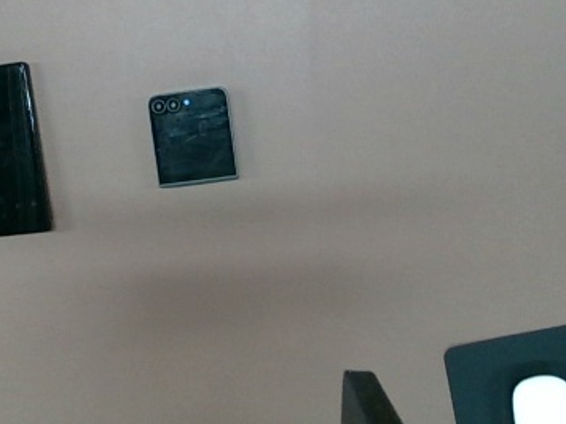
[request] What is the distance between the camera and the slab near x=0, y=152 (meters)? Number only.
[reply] 0.532
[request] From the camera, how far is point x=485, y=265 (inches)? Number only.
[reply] 23.4
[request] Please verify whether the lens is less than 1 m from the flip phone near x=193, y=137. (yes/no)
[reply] Yes
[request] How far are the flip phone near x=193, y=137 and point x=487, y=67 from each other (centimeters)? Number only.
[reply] 26.4
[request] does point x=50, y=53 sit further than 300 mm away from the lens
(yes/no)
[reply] Yes
